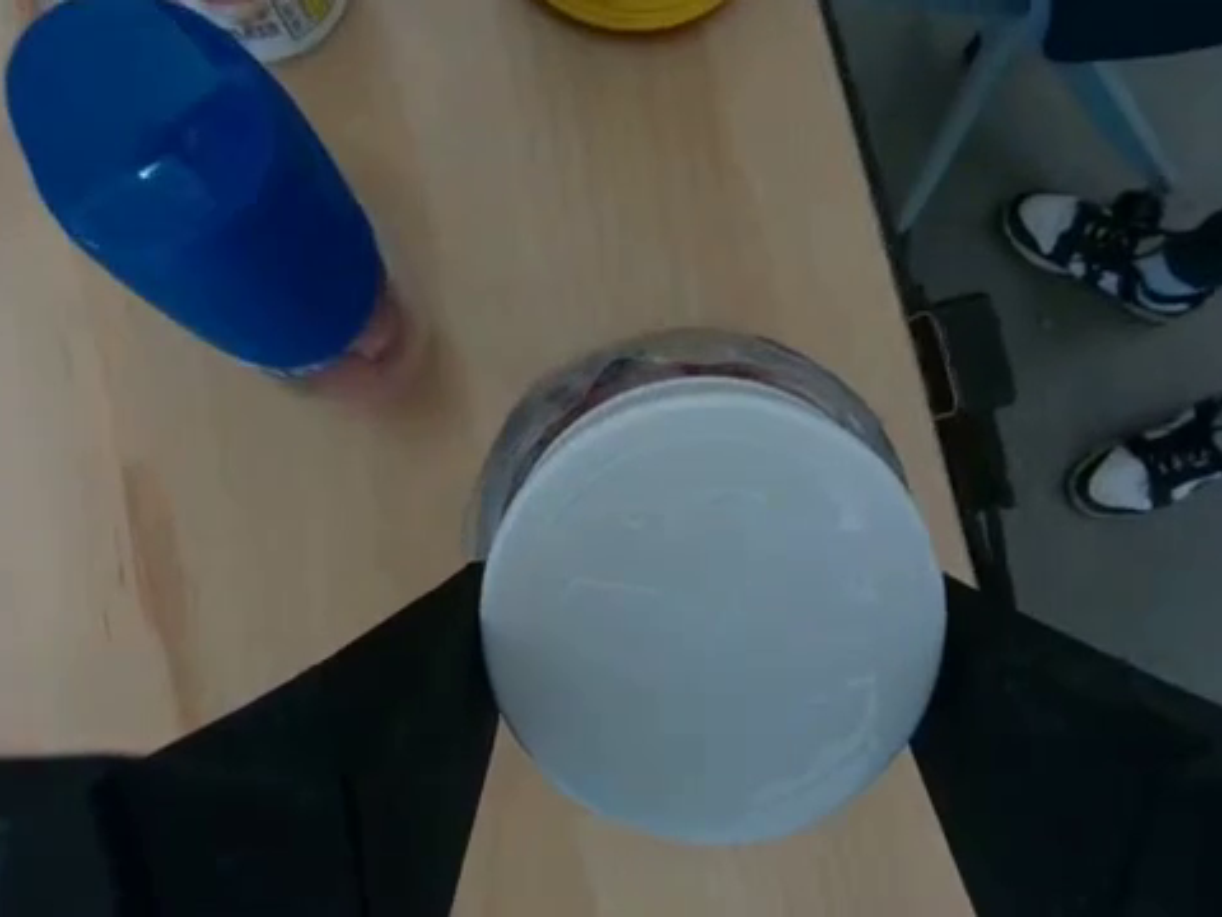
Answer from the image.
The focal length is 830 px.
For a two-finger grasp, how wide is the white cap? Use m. 0.049
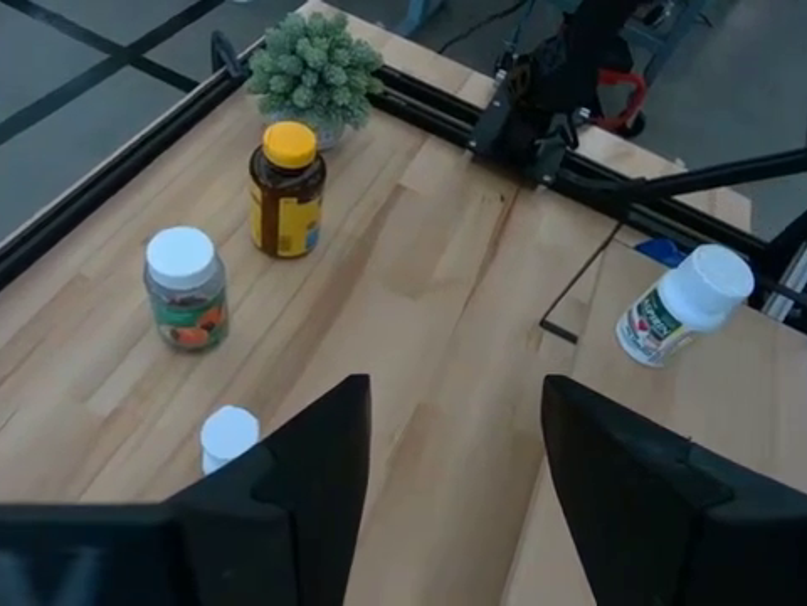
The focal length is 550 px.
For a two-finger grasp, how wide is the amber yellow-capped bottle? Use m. 0.066
